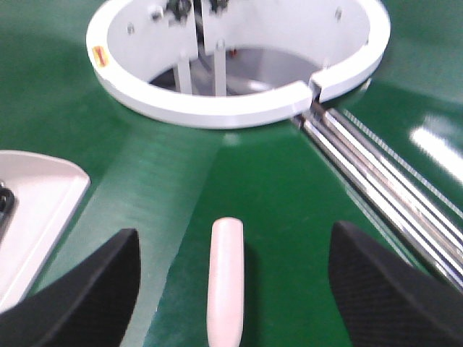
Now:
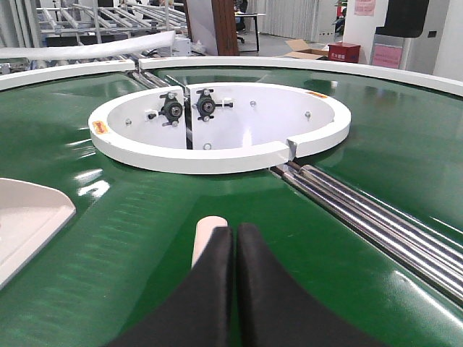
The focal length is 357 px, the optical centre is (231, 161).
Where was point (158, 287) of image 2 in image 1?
[178, 282]
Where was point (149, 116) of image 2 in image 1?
[153, 17]
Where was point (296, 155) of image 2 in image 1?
[319, 98]
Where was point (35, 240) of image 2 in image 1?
[57, 221]
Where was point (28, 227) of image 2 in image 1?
[47, 203]
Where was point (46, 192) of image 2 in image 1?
[57, 164]
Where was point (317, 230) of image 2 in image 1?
[334, 210]
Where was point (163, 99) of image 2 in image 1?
out of view
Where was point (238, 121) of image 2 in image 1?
[256, 15]
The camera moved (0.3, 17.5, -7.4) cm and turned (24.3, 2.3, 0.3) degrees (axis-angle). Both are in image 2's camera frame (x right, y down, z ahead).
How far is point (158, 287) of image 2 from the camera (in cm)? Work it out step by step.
Match in image 1: (178, 282)
Lens distortion: small
Without the rotation = (178, 282) rotated by (-24.3, -2.3, -0.3) degrees = (146, 497)
Shift in y = 497 - 287 = 210 px
Pixels from centre = 497 - 161 = 336 px
Depth = (focal length * move down - pixels from centre * move ahead) / shift = (357 * 17.5 - 336 * (-7.4)) / 210 = (6247.5 - (-2486.4)) / 210 = 8733.9 / 210 = 41.6 cm
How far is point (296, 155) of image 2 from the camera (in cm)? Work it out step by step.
Match in image 1: (319, 98)
Lens distortion: small
Without the rotation = (319, 98) rotated by (-24.3, -2.3, -0.3) degrees = (305, 251)
Shift in y = 251 - 155 = 96 px
Pixels from centre = 251 - 161 = 90 px
Depth = (focal length * move down - pixels from centre * move ahead) / shift = (357 * 17.5 - 90 * (-7.4)) / 96 = (6247.5 - (-666)) / 96 = 6913.5 / 96 = 72.0 cm
